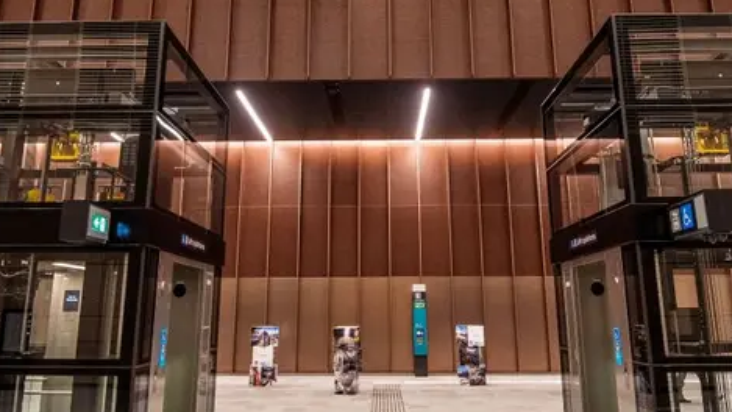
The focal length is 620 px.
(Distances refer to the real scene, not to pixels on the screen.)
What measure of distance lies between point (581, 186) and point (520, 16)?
576 cm

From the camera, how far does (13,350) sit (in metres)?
6.60

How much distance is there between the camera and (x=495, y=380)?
15128mm

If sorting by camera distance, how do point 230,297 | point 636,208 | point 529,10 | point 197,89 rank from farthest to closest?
point 230,297, point 529,10, point 197,89, point 636,208

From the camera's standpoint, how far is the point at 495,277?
16376 mm

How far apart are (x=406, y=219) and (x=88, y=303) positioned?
10.9 meters

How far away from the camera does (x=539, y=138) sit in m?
16.6

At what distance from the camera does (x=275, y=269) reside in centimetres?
1661

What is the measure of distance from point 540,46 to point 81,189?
9.46 metres

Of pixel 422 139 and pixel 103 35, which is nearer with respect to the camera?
pixel 103 35

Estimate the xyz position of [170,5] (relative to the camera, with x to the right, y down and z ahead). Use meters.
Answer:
(-4.27, -4.44, 13.31)

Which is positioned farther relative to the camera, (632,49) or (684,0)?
(684,0)

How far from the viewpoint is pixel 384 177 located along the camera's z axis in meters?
16.7

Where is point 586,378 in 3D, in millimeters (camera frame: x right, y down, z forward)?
(2912, 2233, 8339)

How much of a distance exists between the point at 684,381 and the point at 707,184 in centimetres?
207

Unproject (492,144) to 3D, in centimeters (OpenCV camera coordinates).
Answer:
(350, -174, 1680)

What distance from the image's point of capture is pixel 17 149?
23.4 feet

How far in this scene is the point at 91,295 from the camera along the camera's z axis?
6.58 m

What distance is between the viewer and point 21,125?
714cm

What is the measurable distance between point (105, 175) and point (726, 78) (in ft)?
23.3

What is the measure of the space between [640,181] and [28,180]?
6715 millimetres

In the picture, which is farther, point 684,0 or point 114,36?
point 684,0

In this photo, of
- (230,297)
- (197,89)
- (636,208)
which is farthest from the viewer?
(230,297)
